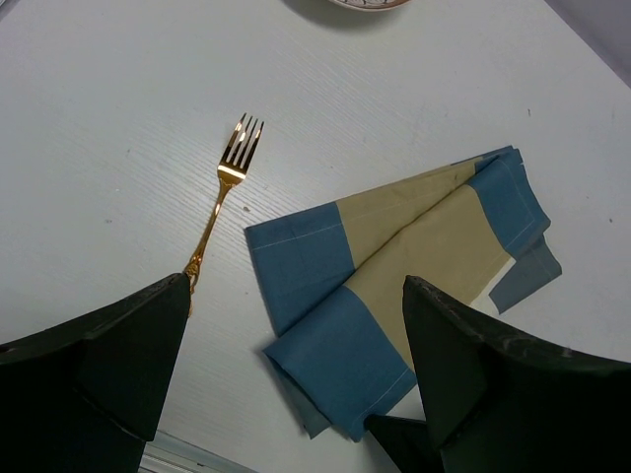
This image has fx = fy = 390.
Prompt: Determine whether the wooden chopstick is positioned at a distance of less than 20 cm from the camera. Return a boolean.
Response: I can't spot any wooden chopstick.

Prompt: What is the distance between the camera and the spot at <401, 243>, in cm? Answer in a sentence.
Response: The camera is 42.0 cm from the spot at <401, 243>.

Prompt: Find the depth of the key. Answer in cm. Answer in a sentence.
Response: This image doesn't seem to have a key in it.

Prompt: Along the viewing direction, how far away is the spot at <564, 286>, in cm? Answer in a sentence.
Response: It's roughly 50.8 cm from the lens.

